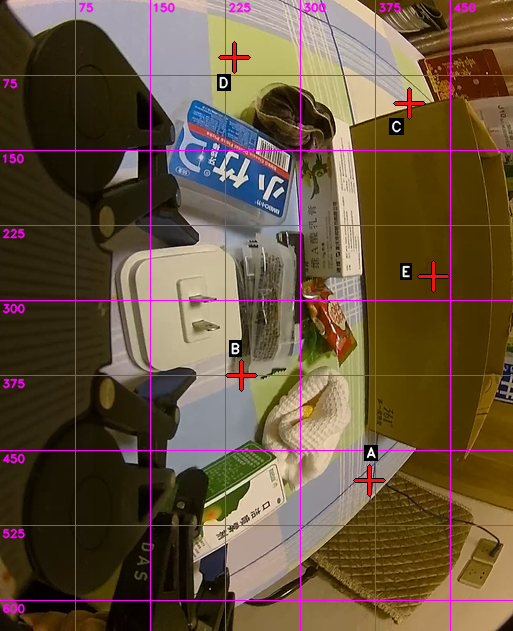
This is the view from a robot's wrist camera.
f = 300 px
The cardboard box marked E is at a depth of 216 millimeters.
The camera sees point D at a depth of 167 millimeters.
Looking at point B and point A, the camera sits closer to point B.
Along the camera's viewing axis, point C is 341 millimeters out.
